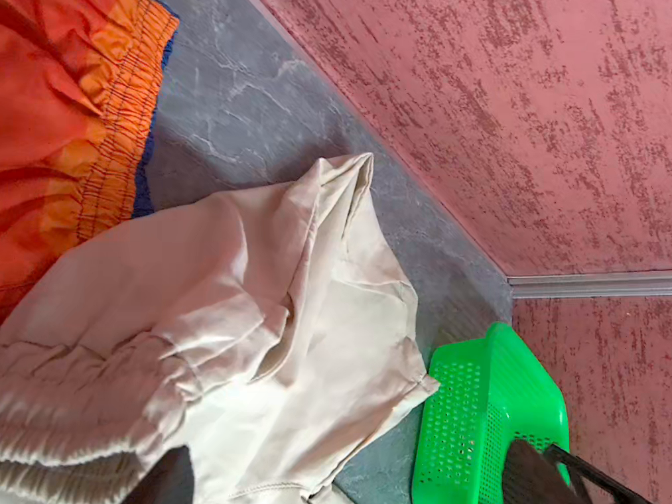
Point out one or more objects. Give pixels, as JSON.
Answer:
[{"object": "green perforated basket", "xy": [487, 403]}]

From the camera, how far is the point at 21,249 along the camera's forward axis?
0.209 metres

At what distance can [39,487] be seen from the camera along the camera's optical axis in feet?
0.510

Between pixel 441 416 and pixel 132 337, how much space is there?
456 millimetres

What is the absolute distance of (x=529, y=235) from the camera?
77.0 cm

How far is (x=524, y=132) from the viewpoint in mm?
529

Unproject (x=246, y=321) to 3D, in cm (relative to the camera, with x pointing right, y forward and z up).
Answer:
(-4.1, 21.2, -2.9)

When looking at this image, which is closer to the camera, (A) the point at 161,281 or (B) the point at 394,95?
(A) the point at 161,281

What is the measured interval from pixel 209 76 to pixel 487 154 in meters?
0.377

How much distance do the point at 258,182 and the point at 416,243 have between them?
29.0 cm

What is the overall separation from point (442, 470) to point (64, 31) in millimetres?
529

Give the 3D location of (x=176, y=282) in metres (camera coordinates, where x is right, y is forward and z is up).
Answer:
(-0.076, 0.217, -0.013)

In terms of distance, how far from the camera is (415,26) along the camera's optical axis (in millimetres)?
426

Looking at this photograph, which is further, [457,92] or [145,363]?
[457,92]

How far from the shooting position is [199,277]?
0.222 meters

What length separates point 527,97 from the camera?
1.562ft

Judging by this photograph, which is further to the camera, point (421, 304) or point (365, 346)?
point (421, 304)

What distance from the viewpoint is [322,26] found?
0.454m
